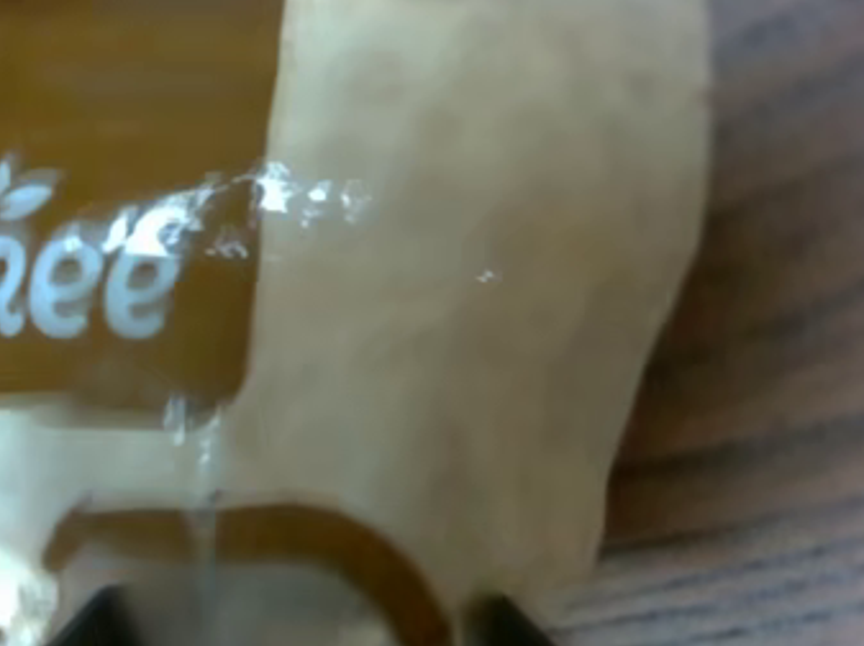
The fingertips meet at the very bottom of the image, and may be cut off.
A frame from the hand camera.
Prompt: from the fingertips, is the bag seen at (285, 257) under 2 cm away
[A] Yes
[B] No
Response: [B]

